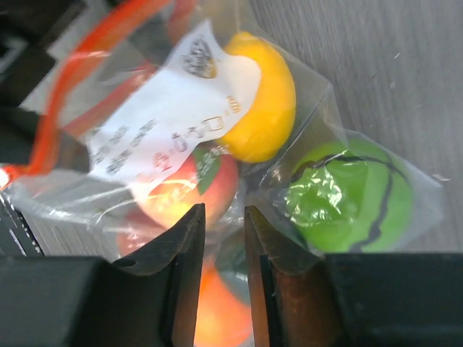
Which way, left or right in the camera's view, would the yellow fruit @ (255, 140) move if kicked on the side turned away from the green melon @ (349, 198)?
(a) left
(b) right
(b) right
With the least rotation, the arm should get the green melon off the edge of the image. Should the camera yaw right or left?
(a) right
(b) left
(b) left
